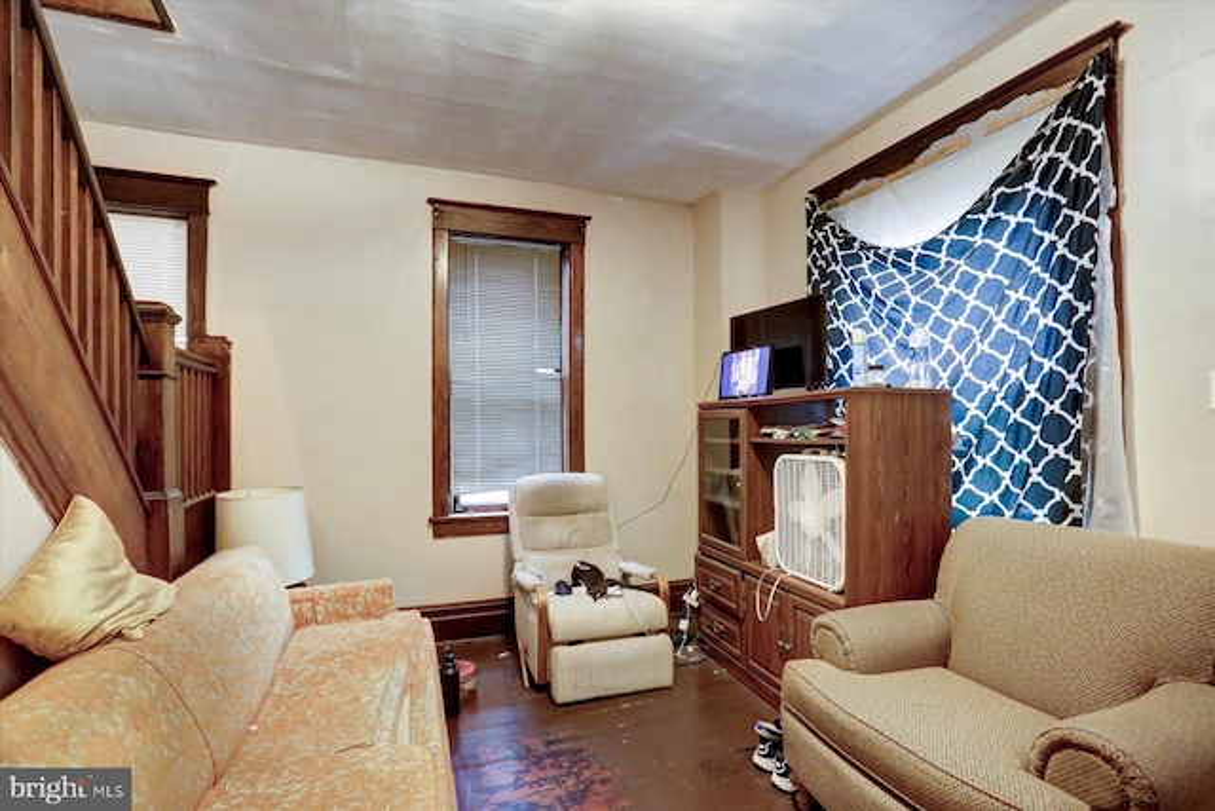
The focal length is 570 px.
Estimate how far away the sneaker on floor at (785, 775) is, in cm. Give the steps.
Endpoints: (778, 759), (790, 794)
True span ≈ 13.0 cm
Span in pixels = √((790 − 778)² + (794 − 759)²) = 37 px
Distance = focal length × true span / span in pixels = 570 × 13.0 / 37 = 200.3 cm
